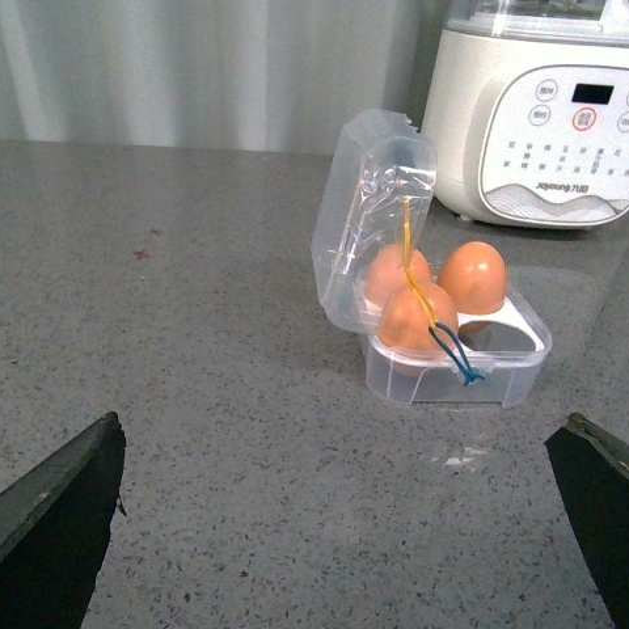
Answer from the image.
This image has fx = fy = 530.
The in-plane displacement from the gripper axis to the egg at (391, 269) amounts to 41 mm to the right and 36 mm down.
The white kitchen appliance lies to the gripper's right.
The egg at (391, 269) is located 167 mm from the end effector's fingertips.
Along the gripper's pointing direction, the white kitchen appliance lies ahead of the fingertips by 376 mm.
